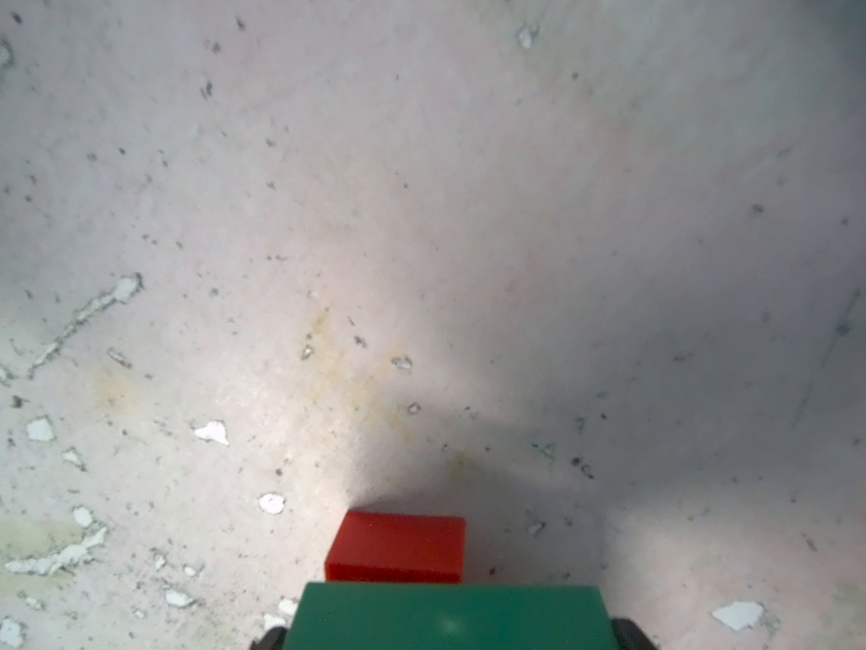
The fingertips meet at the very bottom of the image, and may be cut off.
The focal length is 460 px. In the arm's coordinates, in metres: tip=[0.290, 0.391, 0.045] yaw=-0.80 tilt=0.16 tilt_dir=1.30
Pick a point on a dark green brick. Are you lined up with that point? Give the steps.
Dark green brick: at (444, 622)
Going straight down, the gripper lands at: (441, 639)
Gap right in the picture ≈ 0.001 m
Gap up in the picture ≈ 0.012 m
Picture right, in the arm's axes = (cos(yaw), sin(yaw)) = (cos(-0.80), sin(-0.80)) = (0.697, -0.717)
Picture up, in the arm's axes = (-sin(yaw), cos(yaw)) = (0.717, 0.697)
Move = gap right · picture right + gap up · picture up = 0.001 · (0.697, -0.717) + 0.012 · (0.717, 0.697) = (0.009, 0.008) m
Target = tip + move = (0.290, 0.391) + (0.009, 0.008) = (0.299, 0.399) m
Length of the move = √(0.009² + 0.008²) = 0.012 m
Lined up (within 0.02 m)? 0.012 < 0.02, so yes
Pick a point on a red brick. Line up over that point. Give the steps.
Red brick: at (396, 548)
Going straight down, the gripper lands at: (441, 639)
Gap right in the picture ≈ -0.013 m
Gap up in the picture ≈ 0.007 m
Picture right, in the arm's axes = (cos(yaw), sin(yaw)) = (cos(-0.80), sin(-0.80)) = (0.697, -0.717)
Picture up, in the arm's axes = (-sin(yaw), cos(yaw)) = (0.717, 0.697)
Move = gap right · picture right + gap up · picture up = -0.013 · (0.697, -0.717) + 0.007 · (0.717, 0.697) = (-0.004, 0.014) m
Target = tip + move = (0.290, 0.391) + (-0.004, 0.014) = (0.286, 0.405) m
Length of the move = √((-0.004)² + 0.014²) = 0.015 m
Lined up already (within 0.02 m)? 0.015 < 0.02, so yes
